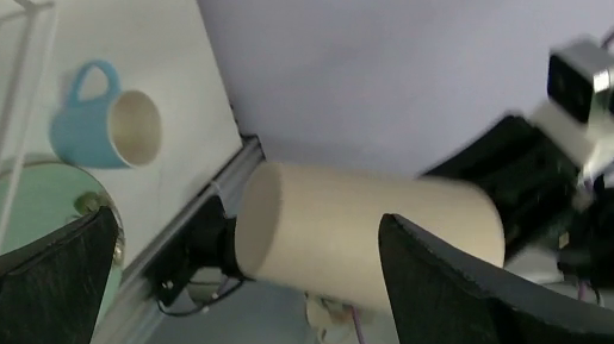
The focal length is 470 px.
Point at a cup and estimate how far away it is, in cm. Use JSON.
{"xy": [107, 131], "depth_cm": 45.4}
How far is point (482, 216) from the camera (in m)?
0.253
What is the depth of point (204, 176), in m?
0.767
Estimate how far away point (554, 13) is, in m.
0.646
